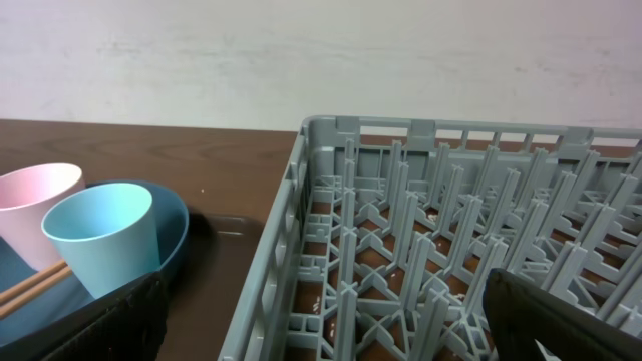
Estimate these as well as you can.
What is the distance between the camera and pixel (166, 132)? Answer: Around 0.607 m.
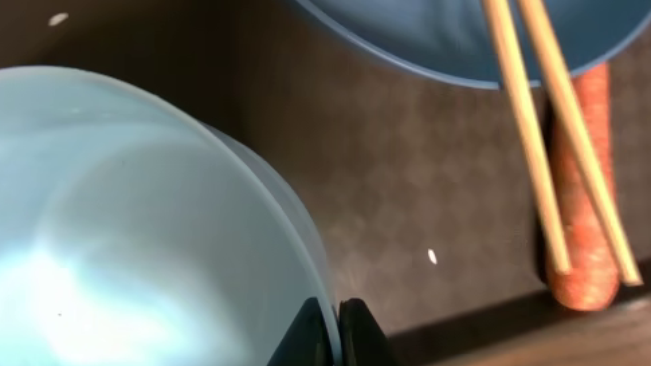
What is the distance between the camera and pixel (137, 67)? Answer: Around 0.151 m.
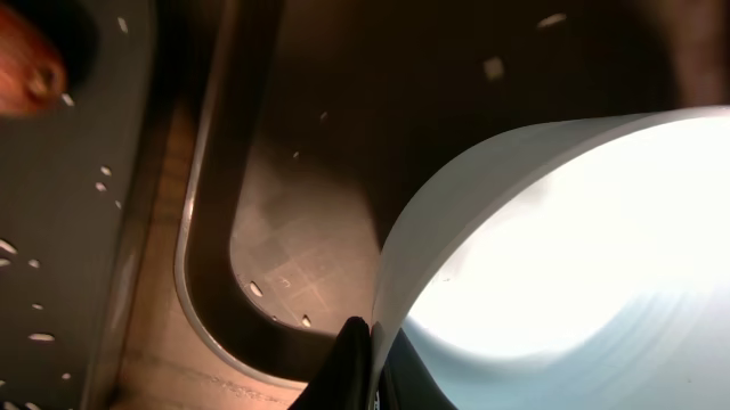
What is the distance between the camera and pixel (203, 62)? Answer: Around 0.112 m.
